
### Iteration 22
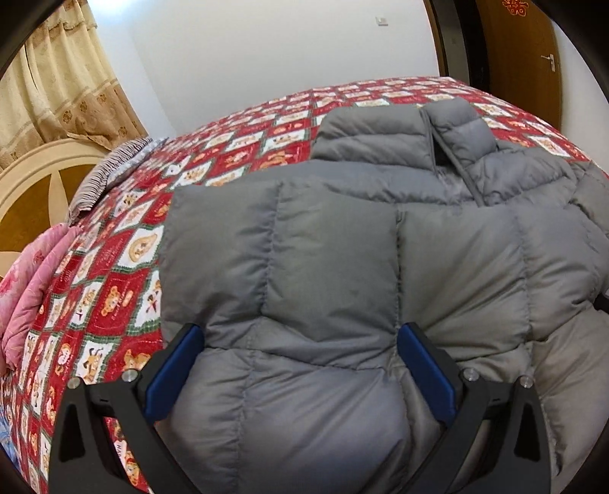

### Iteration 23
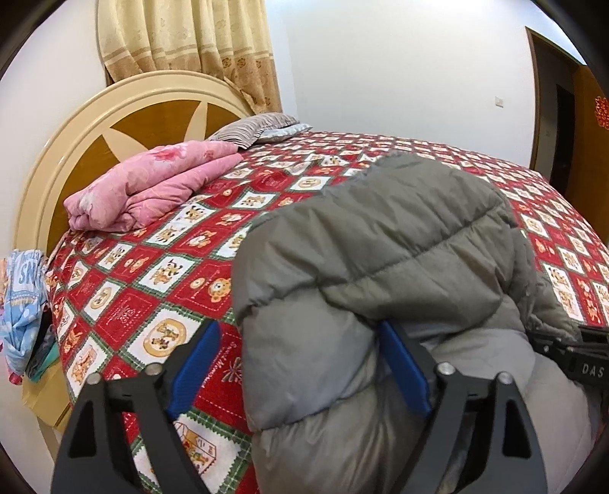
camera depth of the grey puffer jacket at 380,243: 4.3 in
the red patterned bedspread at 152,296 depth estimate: 10.6 in
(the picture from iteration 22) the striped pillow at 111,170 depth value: 31.1 in
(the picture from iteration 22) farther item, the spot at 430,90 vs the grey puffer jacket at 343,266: the spot at 430,90
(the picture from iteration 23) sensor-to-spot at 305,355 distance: 3.7 in
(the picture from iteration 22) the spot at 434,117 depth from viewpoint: 6.1 in
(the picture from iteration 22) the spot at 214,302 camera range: 3.9 in
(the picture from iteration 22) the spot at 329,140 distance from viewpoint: 7.8 in
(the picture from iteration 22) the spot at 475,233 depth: 3.9 in
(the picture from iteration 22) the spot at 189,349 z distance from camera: 3.5 in
